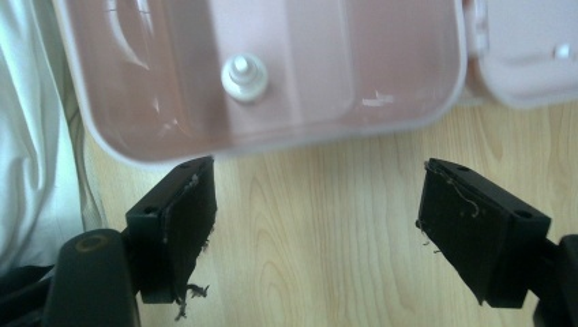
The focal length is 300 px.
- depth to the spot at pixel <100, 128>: 11 centimeters
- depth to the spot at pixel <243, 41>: 24 centimeters
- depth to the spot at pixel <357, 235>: 27 centimeters
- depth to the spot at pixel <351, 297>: 27 centimeters
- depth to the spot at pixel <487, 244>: 7 centimeters
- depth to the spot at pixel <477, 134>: 26 centimeters
